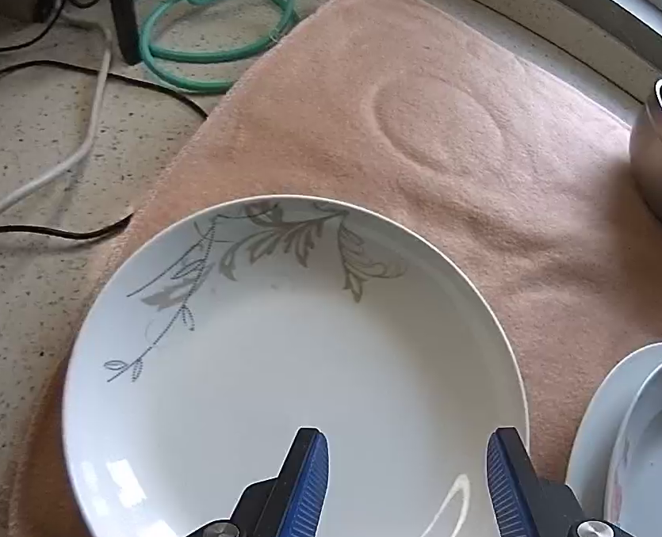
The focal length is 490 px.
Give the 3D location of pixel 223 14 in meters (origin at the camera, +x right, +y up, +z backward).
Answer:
(-0.094, 0.208, -0.356)

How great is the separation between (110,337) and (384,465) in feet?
0.397

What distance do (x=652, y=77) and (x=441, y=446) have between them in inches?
19.77

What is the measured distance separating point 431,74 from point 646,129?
0.158 meters

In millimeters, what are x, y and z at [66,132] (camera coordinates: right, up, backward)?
(-171, 88, -270)

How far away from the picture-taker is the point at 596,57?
455mm

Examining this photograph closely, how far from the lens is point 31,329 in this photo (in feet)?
0.695

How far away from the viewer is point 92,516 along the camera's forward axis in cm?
13.4

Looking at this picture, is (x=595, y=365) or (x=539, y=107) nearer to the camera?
(x=595, y=365)

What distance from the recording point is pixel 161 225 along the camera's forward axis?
0.706 feet

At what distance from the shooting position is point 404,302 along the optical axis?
0.216m

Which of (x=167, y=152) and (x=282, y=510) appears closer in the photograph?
(x=282, y=510)

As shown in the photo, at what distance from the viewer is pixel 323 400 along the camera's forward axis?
7.74 inches

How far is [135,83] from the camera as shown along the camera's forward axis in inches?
11.69

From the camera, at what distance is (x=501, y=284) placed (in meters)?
0.247

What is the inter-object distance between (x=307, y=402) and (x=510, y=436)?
0.349ft

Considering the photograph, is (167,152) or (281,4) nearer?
(167,152)
